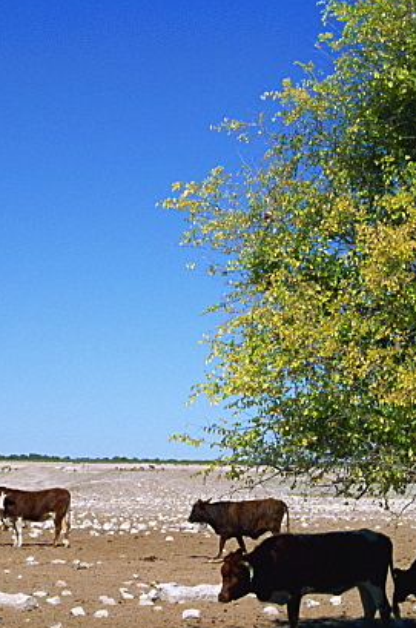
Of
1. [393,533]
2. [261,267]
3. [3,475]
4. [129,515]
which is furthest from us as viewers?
[3,475]

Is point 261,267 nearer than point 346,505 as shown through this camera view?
Yes

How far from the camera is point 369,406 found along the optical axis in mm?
12372

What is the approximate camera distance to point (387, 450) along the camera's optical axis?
501 inches

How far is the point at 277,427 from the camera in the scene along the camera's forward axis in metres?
13.3

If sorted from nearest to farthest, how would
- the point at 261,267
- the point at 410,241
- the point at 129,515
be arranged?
the point at 410,241 → the point at 261,267 → the point at 129,515

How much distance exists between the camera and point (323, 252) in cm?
1372

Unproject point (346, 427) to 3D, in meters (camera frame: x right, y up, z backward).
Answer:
(1.50, -1.22, -12.91)

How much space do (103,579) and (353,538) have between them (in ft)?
24.7

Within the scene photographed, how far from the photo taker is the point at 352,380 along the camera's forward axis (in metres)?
12.5

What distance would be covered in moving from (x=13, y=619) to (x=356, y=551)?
212 inches

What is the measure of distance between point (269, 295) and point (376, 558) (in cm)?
489

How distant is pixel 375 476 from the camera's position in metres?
13.0

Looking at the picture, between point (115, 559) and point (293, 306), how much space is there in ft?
48.4

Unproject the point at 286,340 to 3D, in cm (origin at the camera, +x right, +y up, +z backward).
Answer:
(82, -26, -1237)

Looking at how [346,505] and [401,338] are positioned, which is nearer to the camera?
[401,338]

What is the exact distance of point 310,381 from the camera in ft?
42.5

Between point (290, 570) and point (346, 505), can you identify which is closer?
point (290, 570)

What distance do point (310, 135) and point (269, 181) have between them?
37.9 inches

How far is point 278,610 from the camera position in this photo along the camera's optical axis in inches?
779

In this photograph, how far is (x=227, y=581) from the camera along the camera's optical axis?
17.2 meters

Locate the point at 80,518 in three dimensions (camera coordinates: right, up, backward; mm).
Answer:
(-4331, -6835, -39705)

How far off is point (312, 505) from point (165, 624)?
99.2 feet
